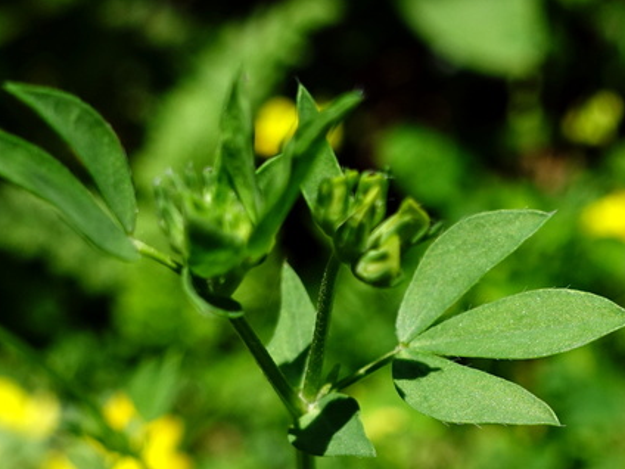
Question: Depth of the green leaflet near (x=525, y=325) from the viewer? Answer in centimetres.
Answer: The range from the camera to the green leaflet near (x=525, y=325) is 11.0 cm.

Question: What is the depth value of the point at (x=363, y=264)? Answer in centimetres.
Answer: From the viewpoint of this photo, the point at (x=363, y=264) is 10.6 cm away.

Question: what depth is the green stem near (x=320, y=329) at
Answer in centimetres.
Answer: The distance between the camera and the green stem near (x=320, y=329) comes out to 11.1 cm.

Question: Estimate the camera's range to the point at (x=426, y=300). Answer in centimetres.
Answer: The distance between the lens and the point at (x=426, y=300) is 11.6 cm.

